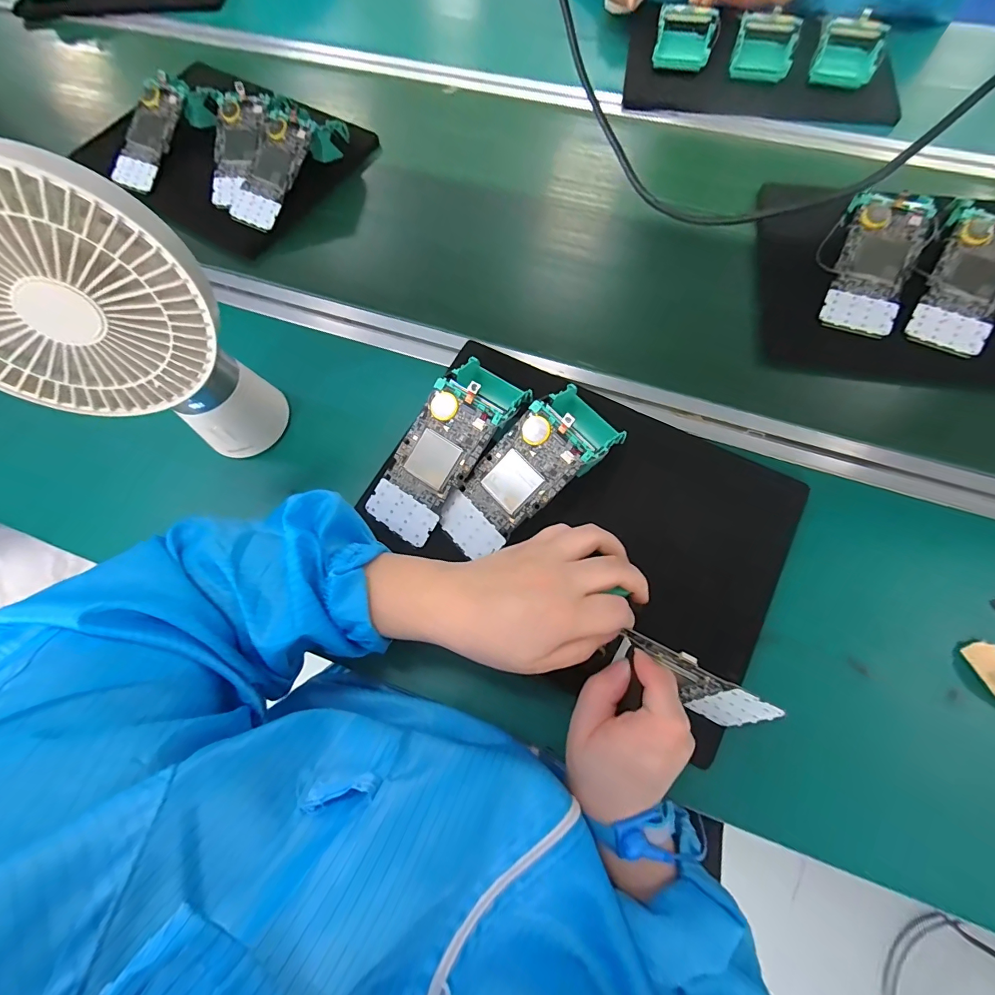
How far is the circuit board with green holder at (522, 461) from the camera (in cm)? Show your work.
Edges: (447, 535), (593, 410)
Physical size ≈ 16.7 cm
Size in the image = √((593 − 447)² + (535 − 410)²) = 192 px
Focal length ≈ 420 px
Distance = focal length × physical size ÷ size in the image = 420 × 16.7 ÷ 192 = 36.5 cm
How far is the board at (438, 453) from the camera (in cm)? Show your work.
Edges: (494, 374), (382, 525)
Physical size ≈ 16.5 cm
Size in the image = √((494 − 382)² + (525 − 374)²) = 188 px
Distance = focal length × physical size ÷ size in the image = 420 × 16.5 ÷ 188 = 36.9 cm
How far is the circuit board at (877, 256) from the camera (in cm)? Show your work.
Edges: (898, 194), (859, 334)
Physical size ≈ 14.9 cm
Size in the image = √((898 − 859)² + (334 − 194)²) = 145 px
Distance = focal length × physical size ÷ size in the image = 420 × 14.9 ÷ 145 = 43.2 cm
